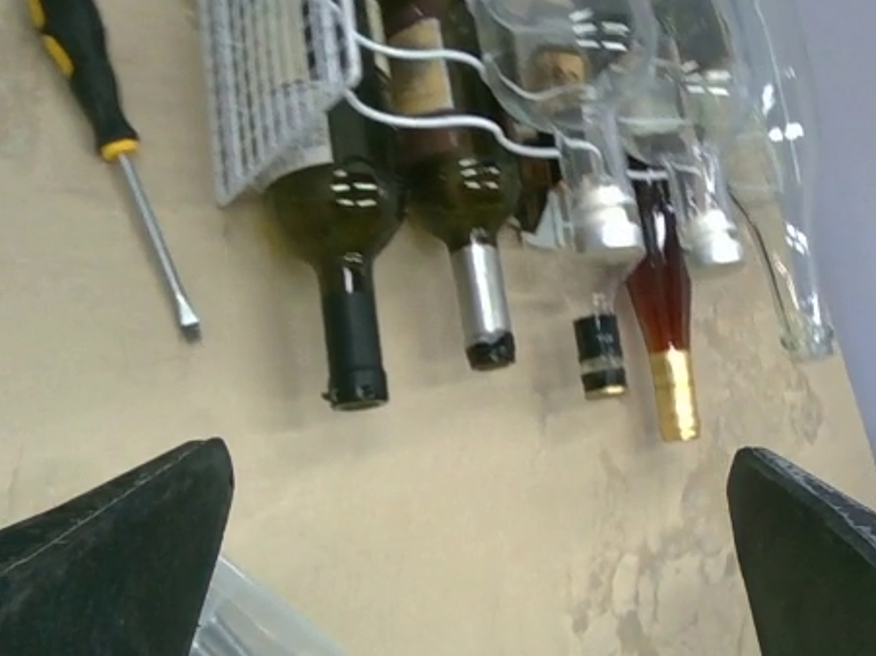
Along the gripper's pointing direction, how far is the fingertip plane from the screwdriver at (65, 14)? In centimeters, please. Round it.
Approx. 29 centimeters
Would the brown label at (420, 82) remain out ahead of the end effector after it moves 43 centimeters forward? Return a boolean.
False
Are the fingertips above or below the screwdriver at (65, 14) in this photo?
Below
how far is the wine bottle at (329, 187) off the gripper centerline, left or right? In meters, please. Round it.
Left: 0.09 meters
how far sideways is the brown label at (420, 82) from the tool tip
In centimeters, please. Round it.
Left: 5 centimeters
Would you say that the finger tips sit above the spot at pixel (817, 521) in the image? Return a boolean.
True
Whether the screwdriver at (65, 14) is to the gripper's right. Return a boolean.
False
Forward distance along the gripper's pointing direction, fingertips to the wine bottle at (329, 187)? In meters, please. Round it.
Approx. 0.25 meters
